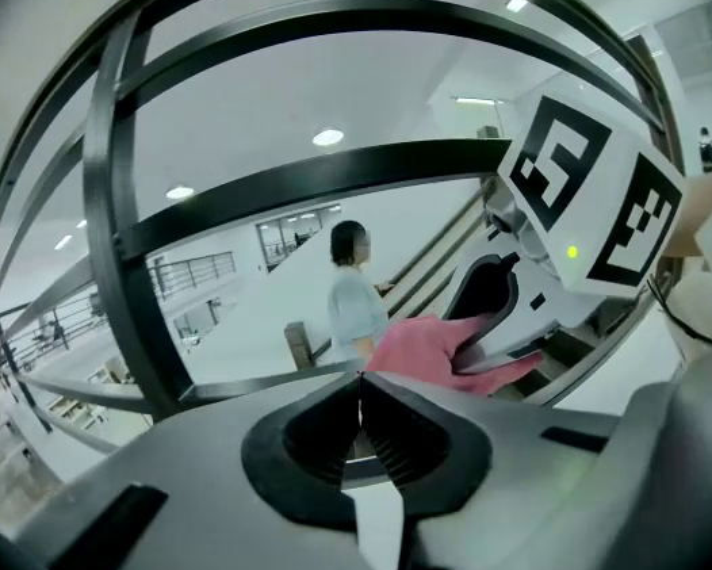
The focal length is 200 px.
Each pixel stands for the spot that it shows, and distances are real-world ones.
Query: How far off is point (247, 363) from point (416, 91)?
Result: 3.96 m.
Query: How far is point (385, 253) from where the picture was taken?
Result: 1.73 m.
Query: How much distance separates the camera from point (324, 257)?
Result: 1.73 m.
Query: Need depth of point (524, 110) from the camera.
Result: 2.20 m.
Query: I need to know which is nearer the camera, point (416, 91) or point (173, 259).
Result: Point (416, 91).
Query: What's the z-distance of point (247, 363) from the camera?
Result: 1.92 m.
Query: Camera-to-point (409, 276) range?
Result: 1.77 m.
